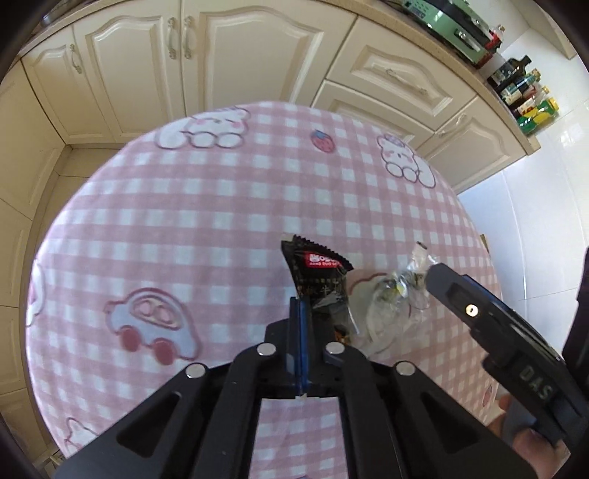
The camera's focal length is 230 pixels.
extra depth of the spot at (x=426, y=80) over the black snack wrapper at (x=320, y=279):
27.7 centimeters
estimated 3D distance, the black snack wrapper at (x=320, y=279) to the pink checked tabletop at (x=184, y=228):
9.3 centimeters
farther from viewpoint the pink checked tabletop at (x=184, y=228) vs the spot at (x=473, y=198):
the spot at (x=473, y=198)
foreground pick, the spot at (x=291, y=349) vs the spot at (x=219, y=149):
the spot at (x=291, y=349)
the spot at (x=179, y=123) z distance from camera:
15.2 centimeters
